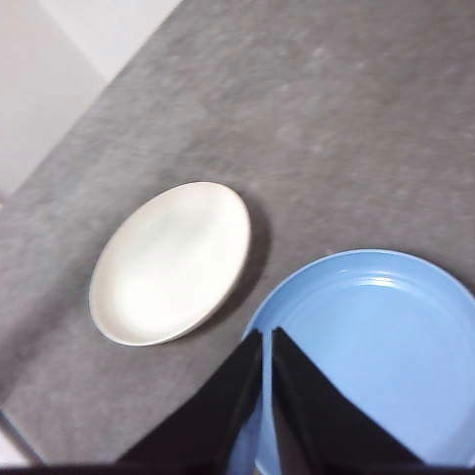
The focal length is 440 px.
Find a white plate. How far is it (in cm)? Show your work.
Position in the image: (170, 262)
Endpoints: (111, 340), (230, 189)
Size in the image = √((230 - 111)² + (340 - 189)²) = 192 px
Physical size ≈ 19.9 cm
Distance = focal length × physical size / size in the image = 440 × 19.9 / 192 = 45.6 cm
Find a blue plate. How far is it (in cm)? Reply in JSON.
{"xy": [386, 345], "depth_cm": 35.2}
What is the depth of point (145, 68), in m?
0.812
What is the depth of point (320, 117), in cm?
53.9
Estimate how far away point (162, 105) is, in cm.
71.6
